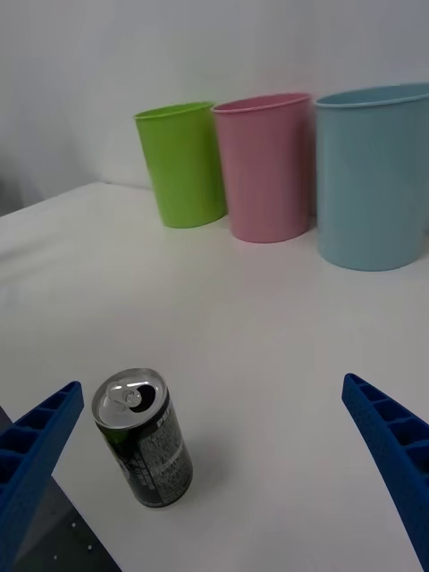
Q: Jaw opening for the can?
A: 5.3 centimeters
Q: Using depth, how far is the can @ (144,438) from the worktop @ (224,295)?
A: 30.0 centimeters
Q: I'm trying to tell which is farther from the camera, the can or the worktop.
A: The worktop
